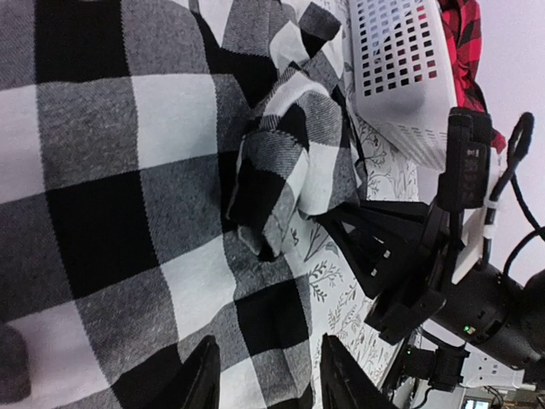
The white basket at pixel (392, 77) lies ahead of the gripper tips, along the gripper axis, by 7.7 inches.
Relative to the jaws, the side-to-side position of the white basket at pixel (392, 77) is 4.3 inches to the right.
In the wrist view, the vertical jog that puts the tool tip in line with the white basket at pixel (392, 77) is 3.5 inches up.
